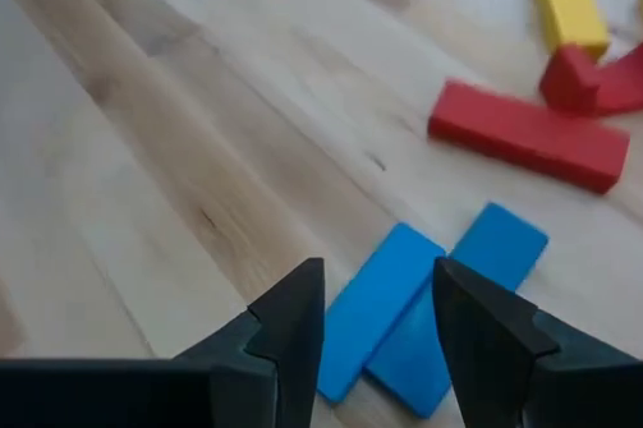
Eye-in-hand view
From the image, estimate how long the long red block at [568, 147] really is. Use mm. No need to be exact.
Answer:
88 millimeters
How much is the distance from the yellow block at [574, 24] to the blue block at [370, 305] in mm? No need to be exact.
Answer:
190 millimeters
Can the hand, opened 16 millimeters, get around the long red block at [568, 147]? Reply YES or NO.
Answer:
NO
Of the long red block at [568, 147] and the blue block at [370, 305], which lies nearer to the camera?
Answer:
The blue block
